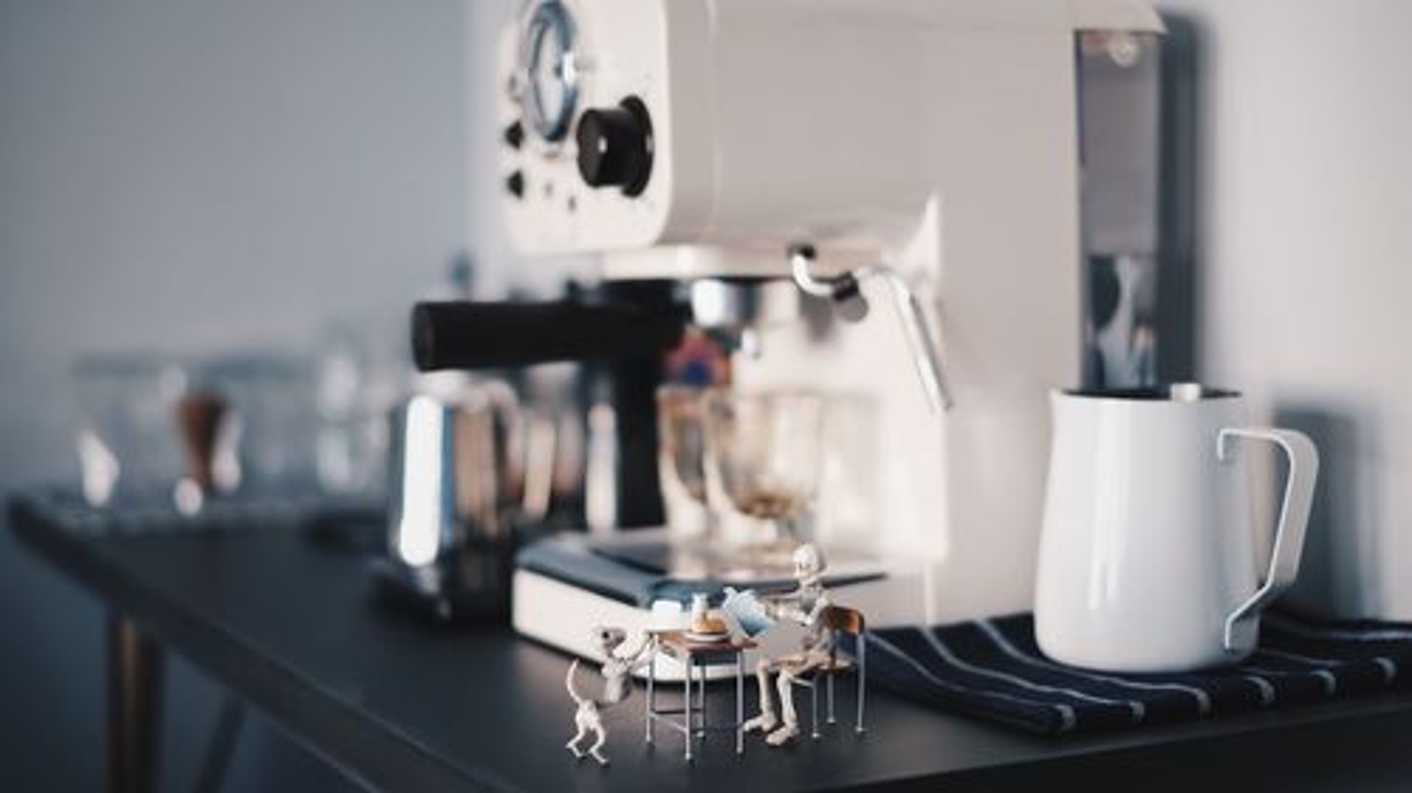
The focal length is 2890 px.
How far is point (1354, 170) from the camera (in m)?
1.109
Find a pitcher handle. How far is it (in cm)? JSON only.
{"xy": [1283, 531], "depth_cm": 102.5}
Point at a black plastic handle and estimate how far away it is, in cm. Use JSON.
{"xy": [537, 334], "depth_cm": 114.0}
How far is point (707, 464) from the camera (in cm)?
118.8
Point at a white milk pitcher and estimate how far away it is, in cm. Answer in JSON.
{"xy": [1159, 531], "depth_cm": 102.9}
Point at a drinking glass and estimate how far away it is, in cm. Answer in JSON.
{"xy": [766, 461], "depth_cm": 116.5}
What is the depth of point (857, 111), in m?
1.095
